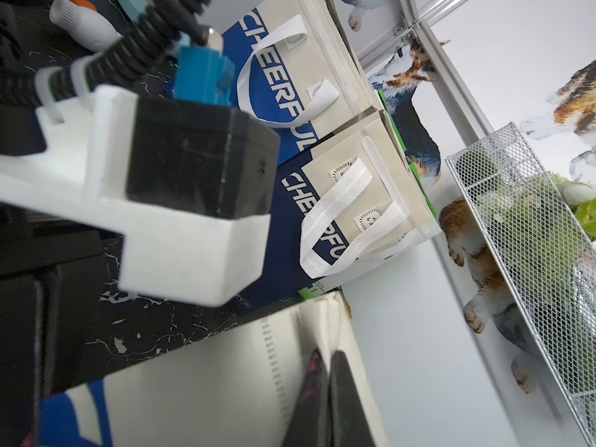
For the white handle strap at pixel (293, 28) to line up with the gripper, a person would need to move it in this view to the right.
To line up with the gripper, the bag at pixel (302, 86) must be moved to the right in this image.
